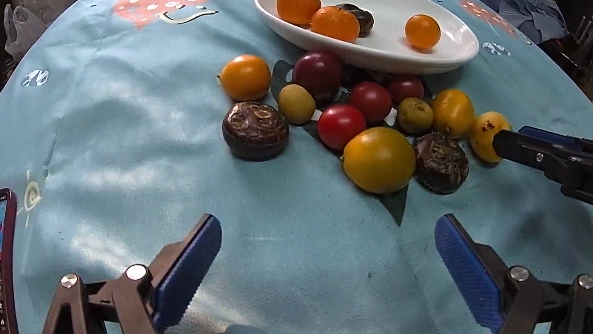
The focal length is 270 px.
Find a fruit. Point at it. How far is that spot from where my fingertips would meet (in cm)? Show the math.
Where the fingertips would meet: pixel (326, 210), depth ≈ 13.1 cm
Fruit: pixel (380, 158), depth ≈ 14.5 cm
Forward = object depth - fingertip depth = 14.5 - 13.1 = 1.4 cm
Right of the fingertips ≈ 2.9 cm
Down from the fingertips ≈ -2.4 cm
Straight-line distance = sqrt(forward^2 + right^2 + down^2) = sqrt(1.4^2 + 2.9^2 + (-2.4)^2) = 4.0 cm
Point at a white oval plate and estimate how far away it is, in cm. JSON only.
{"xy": [385, 35], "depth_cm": 28.6}
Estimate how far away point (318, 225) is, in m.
0.14
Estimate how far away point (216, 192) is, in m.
0.15
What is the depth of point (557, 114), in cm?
26.1
